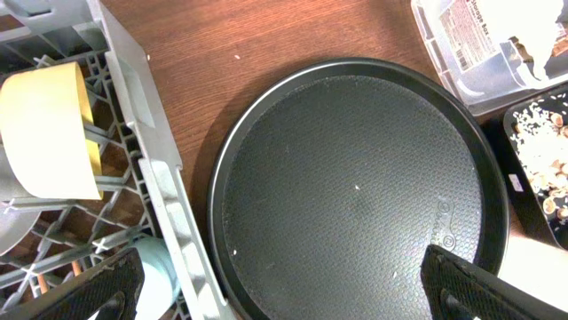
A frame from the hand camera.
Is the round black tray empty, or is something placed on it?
Empty, apart from small specks.

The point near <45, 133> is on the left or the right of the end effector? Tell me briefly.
I'd say left.

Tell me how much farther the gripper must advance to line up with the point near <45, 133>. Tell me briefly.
11.4cm in the pointing direction.

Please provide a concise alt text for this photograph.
A round black tray rests on a brown wooden surface between a white rack of dishware and some containers.

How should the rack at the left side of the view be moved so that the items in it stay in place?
Keep it level and move slowly.

